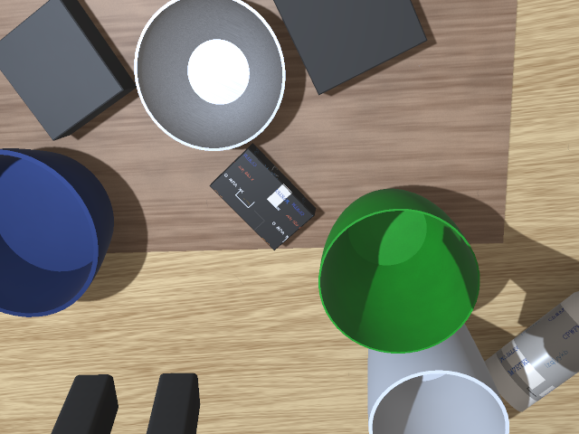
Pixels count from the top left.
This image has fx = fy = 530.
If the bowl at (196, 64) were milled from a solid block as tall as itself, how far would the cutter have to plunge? about 28 mm
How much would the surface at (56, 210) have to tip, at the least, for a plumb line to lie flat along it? about 90 degrees
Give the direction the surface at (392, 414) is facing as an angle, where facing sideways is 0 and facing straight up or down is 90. about 2 degrees
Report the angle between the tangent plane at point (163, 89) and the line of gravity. about 48 degrees
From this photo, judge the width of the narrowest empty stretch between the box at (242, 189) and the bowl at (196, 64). about 9 mm
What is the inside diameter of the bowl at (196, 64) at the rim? about 101 mm
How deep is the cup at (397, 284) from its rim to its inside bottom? about 98 mm
